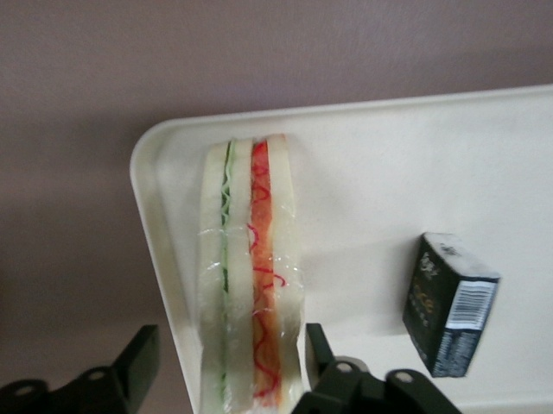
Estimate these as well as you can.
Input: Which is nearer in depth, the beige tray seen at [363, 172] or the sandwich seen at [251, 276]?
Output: The sandwich, it seems.
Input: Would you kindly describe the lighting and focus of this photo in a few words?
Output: Dim and slightly blurry
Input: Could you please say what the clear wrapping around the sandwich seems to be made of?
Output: It seems to be made of thin, transparent plastic.
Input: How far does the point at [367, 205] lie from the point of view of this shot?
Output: Depth: 218 mm.
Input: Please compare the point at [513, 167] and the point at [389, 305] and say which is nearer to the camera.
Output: I'd say the point at [513, 167].
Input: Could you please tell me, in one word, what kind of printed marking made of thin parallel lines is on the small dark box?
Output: Barcode
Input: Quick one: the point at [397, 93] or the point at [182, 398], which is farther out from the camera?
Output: Probably the point at [182, 398].
